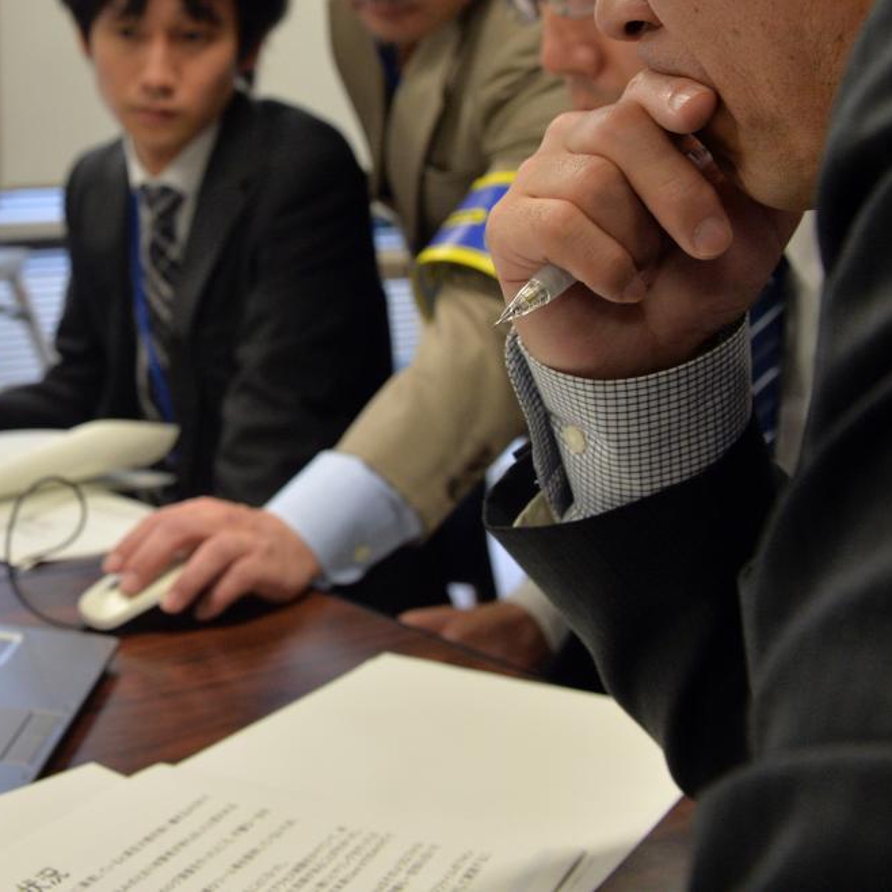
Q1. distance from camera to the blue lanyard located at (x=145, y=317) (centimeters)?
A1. about 179 cm

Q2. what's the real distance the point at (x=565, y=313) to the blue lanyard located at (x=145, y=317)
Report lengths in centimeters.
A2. about 78 cm

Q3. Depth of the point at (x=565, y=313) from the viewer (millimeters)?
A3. about 1033 mm

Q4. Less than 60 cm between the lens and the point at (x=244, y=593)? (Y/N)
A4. N

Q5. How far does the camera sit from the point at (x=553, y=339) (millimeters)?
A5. about 1035 mm

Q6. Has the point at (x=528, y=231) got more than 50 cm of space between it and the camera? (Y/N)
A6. Y

